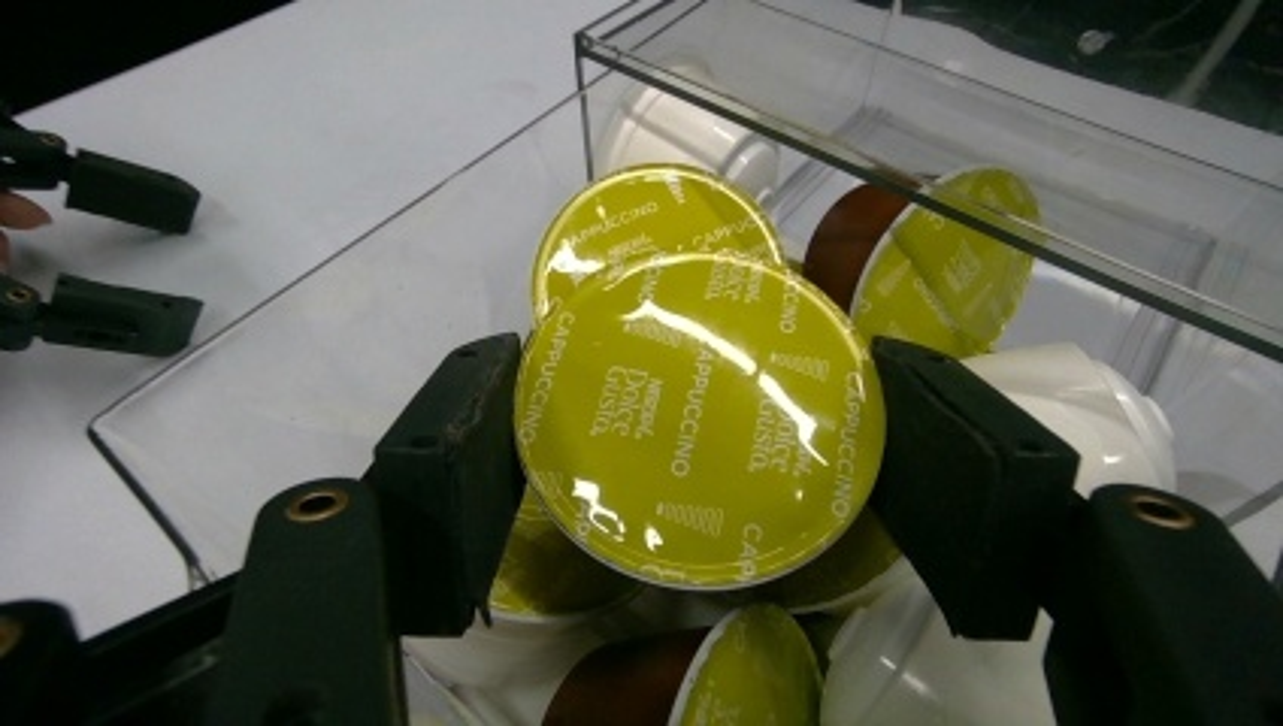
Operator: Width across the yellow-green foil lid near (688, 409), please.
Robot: 45 mm.
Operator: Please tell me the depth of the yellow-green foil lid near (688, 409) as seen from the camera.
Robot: 80 mm.
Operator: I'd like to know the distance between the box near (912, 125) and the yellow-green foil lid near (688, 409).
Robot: 110 mm.
